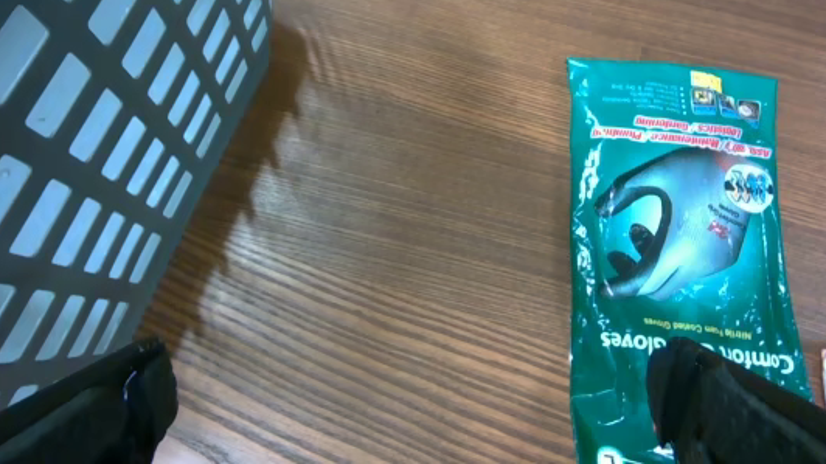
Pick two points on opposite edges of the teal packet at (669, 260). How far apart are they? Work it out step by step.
Physical size ≈ 12.4 cm
Endpoints: (575, 261), (783, 259)
Apparent size = √((783 - 575)² + (261 - 259)²) = 208 px
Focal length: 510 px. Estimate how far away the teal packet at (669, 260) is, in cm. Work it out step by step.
Depth = focal length × physical size / apparent size = 510 × 12.4 / 208 = 30.4 cm
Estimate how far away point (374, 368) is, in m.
0.29
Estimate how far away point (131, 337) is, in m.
0.28
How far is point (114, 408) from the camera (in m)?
0.08
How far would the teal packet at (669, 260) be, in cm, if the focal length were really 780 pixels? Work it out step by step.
Depth = focal length × physical size / apparent size = 780 × 12.4 / 208 = 46.5 cm
